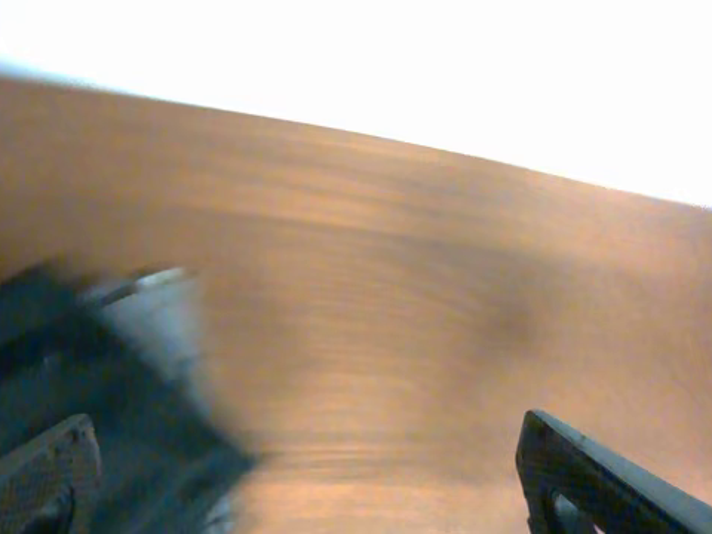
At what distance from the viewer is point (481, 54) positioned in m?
0.55

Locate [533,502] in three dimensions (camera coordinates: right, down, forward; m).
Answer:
(0.033, 0.044, 0.093)

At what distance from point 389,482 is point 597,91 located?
52.7 cm

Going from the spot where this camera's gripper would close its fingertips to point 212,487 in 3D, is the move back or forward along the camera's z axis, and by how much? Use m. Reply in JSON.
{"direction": "forward", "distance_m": 0.304}

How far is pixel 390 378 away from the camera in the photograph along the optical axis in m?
0.50

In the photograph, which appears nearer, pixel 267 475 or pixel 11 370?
pixel 11 370

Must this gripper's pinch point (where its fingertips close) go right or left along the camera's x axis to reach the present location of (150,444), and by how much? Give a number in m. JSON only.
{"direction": "left", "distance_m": 0.158}

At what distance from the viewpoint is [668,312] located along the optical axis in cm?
67.0

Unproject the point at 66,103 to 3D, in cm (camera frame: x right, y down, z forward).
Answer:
(-33.1, -18.7, 51.8)

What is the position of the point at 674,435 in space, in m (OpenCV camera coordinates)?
(0.365, 0.195, 0.586)

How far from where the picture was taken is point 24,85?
0.51m

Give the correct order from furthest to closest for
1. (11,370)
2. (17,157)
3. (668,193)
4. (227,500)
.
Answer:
1. (668,193)
2. (17,157)
3. (227,500)
4. (11,370)

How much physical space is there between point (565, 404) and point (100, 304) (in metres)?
0.50

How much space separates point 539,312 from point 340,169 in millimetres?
297

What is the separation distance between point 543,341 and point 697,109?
0.39 meters

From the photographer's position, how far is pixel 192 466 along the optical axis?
0.39 metres

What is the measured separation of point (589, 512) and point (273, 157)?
54.4 centimetres

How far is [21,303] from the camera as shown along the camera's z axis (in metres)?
0.39

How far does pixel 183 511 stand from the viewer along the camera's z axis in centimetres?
36.4

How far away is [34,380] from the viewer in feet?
1.17

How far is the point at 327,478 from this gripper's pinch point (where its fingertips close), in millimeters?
381

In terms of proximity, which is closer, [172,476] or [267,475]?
[172,476]

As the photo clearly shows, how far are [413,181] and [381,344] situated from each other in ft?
0.75

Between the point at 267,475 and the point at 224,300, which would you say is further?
the point at 224,300

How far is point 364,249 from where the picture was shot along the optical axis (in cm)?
56.0

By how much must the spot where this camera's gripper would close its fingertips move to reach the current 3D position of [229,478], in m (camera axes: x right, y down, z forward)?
(-0.102, 0.151, 0.316)

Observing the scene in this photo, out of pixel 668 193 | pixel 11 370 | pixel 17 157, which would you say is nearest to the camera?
pixel 11 370
